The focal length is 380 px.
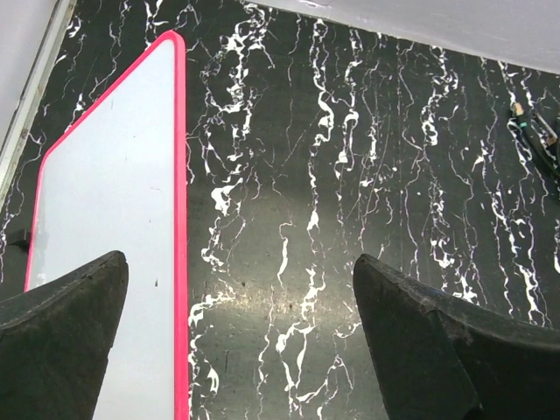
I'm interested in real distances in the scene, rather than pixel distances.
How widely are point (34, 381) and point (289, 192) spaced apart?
0.447m

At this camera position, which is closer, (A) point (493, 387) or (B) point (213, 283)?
(A) point (493, 387)

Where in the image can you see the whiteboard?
(113,175)

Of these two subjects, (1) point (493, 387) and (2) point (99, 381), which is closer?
(1) point (493, 387)

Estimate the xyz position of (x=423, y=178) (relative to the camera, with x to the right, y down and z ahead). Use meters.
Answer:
(0.210, -0.047, 0.578)

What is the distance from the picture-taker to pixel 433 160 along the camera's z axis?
0.593 metres

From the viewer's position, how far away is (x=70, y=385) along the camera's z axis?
95mm

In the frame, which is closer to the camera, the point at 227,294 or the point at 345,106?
the point at 227,294

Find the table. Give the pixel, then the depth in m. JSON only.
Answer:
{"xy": [406, 175], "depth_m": 0.572}

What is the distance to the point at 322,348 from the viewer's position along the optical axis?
0.457 metres

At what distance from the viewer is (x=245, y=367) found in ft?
1.407

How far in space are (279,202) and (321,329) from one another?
0.554 ft

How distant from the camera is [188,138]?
1.661ft

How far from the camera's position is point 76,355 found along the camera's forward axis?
0.099m

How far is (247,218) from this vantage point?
48.9 cm

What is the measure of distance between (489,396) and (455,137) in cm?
61.5

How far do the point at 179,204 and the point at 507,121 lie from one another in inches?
25.60

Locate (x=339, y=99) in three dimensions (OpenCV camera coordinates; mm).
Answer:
(89, -169, 589)

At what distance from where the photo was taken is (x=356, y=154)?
563mm
